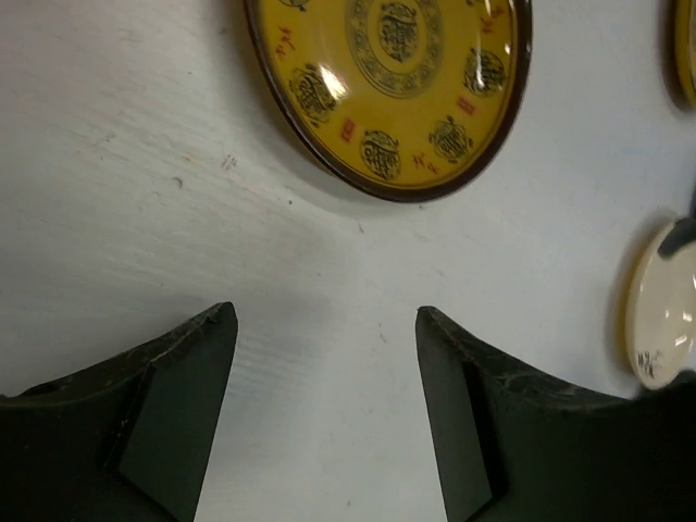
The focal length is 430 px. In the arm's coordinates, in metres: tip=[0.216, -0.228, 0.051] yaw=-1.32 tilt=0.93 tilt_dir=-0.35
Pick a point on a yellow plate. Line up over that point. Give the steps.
Yellow plate: at (399, 91)
Going straight down, the gripper lands at: (274, 293)
Offset right in the picture ≈ 0.059 m
Offset up in the picture ≈ 0.086 m
Picture right, in the arm's axes = (cos(yaw), sin(yaw)) = (cos(-1.32), sin(-1.32)) = (0.248, -0.969)
Picture up, in the arm's axes = (-sin(yaw), cos(yaw)) = (0.969, 0.248)
Move = offset right · picture right + offset up · picture up = 0.059 · (0.248, -0.969) + 0.086 · (0.969, 0.248) = (0.098, -0.036) m
New position = tip + move = (0.216, -0.228) + (0.098, -0.036) = (0.314, -0.264) m
Distance to move = √(0.098² + (-0.036)²) = 0.104 m
Lined up to begin with (within 0.02 m)? 0.104 ≥ 0.02, so no
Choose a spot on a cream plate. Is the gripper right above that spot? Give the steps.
Cream plate: at (660, 310)
Going straight down, the gripper lands at: (274, 293)
Offset right in the picture ≈ 0.405 m
Offset up in the picture ≈ -0.070 m
Picture right, in the arm's axes = (cos(yaw), sin(yaw)) = (cos(-1.32), sin(-1.32)) = (0.248, -0.969)
Picture up, in the arm's axes = (-sin(yaw), cos(yaw)) = (0.969, 0.248)
Move = offset right · picture right + offset up · picture up = 0.405 · (0.248, -0.969) + (-0.070) · (0.969, 0.248) = (0.033, -0.410) m
New position = tip + move = (0.216, -0.228) + (0.033, -0.410) = (0.249, -0.638) m
Distance to move = √(0.033² + (-0.410)²) = 0.411 m
Lined up (within 0.02 m)? 0.411 ≥ 0.02, so no
